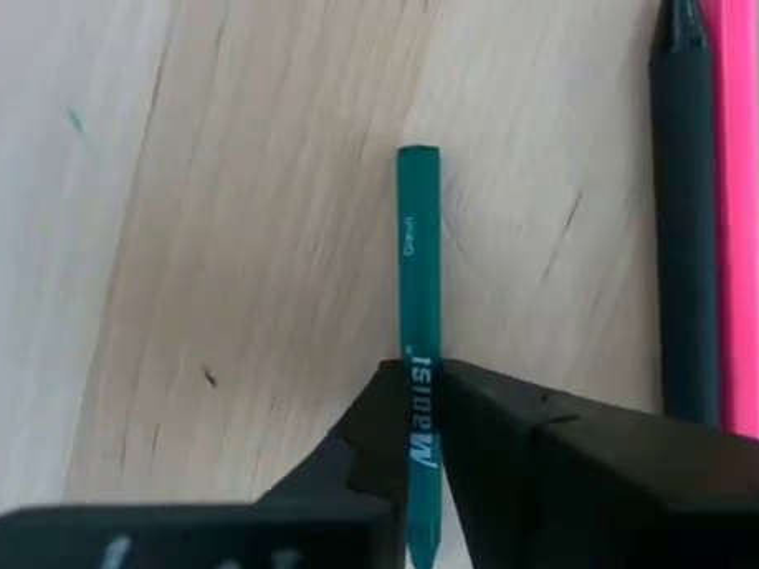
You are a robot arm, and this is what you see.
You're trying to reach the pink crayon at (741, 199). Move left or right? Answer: The pink crayon at (741, 199)? right.
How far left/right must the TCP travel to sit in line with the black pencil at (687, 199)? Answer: 1.7 in right.
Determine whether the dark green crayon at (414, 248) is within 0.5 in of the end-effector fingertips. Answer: No.
